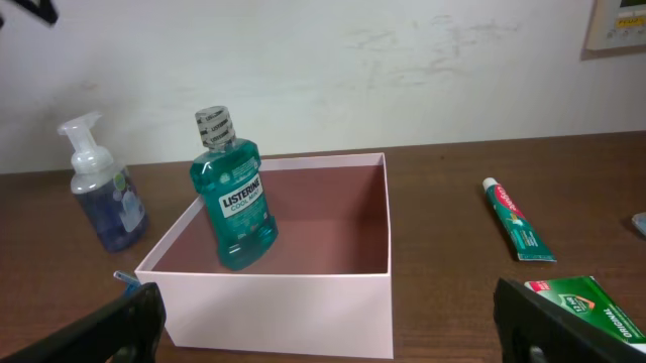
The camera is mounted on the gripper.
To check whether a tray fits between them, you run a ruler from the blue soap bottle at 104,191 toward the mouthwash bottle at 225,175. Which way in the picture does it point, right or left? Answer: Right.
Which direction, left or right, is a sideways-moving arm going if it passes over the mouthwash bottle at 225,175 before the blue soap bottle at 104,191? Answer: Left.
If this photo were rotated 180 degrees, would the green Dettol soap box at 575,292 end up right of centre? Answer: No.
